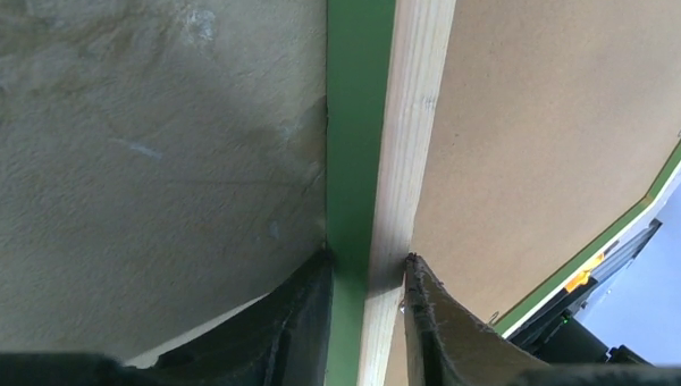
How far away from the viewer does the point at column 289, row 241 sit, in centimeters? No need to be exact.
Somewhere near 14 cm.
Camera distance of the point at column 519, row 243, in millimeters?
About 262 mm from the camera.
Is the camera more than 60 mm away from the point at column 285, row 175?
Yes.
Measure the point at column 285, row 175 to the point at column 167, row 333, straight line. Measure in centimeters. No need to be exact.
Around 5 cm, point to point.
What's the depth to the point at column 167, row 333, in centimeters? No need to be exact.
13 cm or so.
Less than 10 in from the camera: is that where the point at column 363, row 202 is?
Yes.
